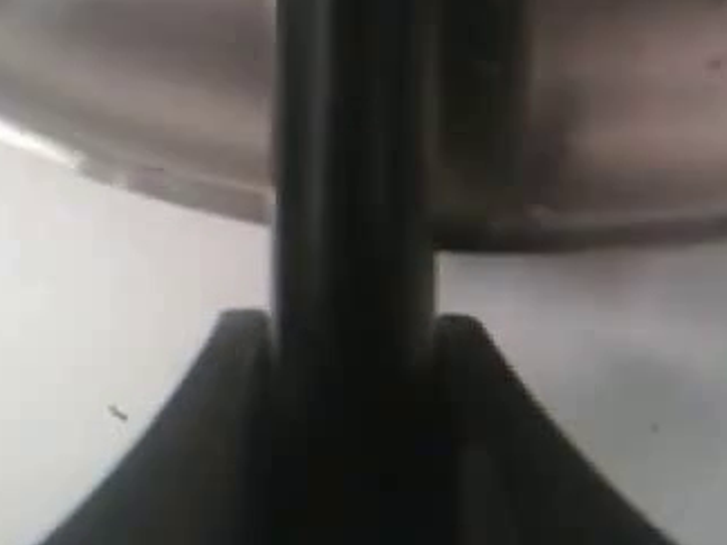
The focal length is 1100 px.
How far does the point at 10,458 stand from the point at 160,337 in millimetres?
32

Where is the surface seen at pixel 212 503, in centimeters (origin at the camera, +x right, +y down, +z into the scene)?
(-1.1, 1.7, 8.5)

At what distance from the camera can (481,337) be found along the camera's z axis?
11.2 cm

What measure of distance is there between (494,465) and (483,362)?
0.71 inches

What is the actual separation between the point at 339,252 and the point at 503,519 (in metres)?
0.028

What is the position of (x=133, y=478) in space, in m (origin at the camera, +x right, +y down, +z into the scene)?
(-0.018, 0.016, 0.088)

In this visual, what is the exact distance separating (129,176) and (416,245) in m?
0.044

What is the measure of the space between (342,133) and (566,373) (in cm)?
4.7

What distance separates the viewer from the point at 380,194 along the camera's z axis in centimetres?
9.8

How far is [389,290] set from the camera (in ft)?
0.331

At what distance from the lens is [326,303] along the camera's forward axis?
100mm

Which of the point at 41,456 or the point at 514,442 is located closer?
the point at 514,442

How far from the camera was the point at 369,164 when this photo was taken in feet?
0.320

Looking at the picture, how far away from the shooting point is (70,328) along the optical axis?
14.5 cm

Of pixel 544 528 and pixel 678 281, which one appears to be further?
pixel 678 281

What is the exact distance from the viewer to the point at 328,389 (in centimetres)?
10.2

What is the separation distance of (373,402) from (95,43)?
5.4cm

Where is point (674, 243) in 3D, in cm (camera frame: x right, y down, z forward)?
(3.3, -0.3, 11.9)

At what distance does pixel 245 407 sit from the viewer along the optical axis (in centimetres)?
10.0

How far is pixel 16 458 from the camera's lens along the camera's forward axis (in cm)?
15.6

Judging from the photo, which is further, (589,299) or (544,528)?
(589,299)
